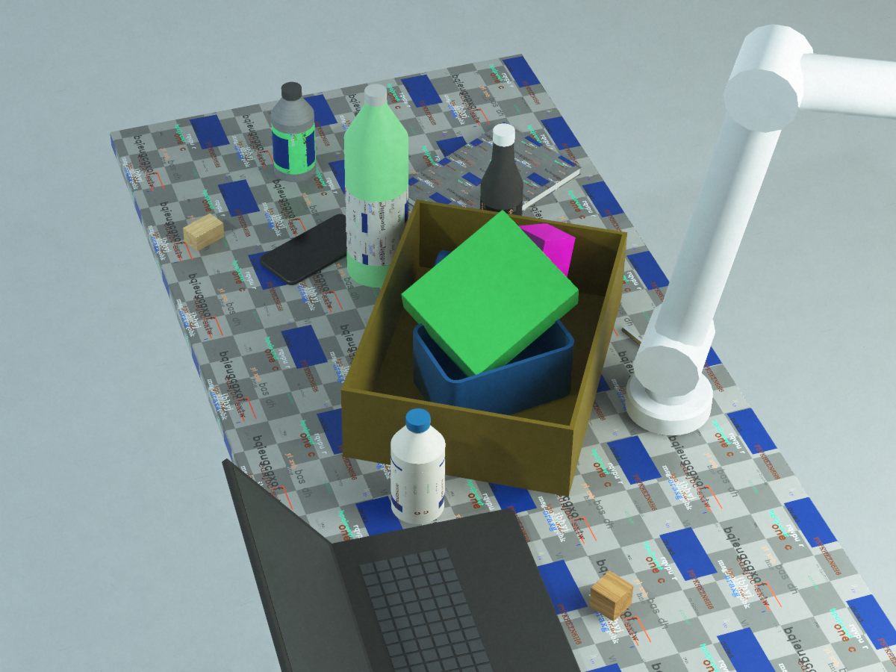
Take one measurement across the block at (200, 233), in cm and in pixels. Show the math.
True size ≈ 6.0 cm
Endpoints: (185, 242), (221, 222)
Apparent size = √((221 − 185)² + (242 − 222)²) = 41 px
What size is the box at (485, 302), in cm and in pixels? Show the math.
True size ≈ 18.5 cm
Endpoints: (437, 343), (543, 253)
Apparent size = √((543 − 437)² + (343 − 253)²) = 139 px
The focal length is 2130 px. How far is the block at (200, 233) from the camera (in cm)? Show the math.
Depth = focal length × true size / apparent size = 2130 × 6.0 / 41 = 311.7 cm
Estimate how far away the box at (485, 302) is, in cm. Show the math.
Depth = focal length × true size / apparent size = 2130 × 18.5 / 139 = 283.5 cm
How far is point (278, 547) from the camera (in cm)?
247.6
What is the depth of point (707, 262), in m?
2.636
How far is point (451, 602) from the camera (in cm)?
258.6
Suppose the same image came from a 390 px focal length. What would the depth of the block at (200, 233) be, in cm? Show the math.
Depth = focal length × true size / apparent size = 390 × 6.0 / 41 = 57.1 cm
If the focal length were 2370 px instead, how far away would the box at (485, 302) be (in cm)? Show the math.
Depth = focal length × true size / apparent size = 2370 × 18.5 / 139 = 315.4 cm
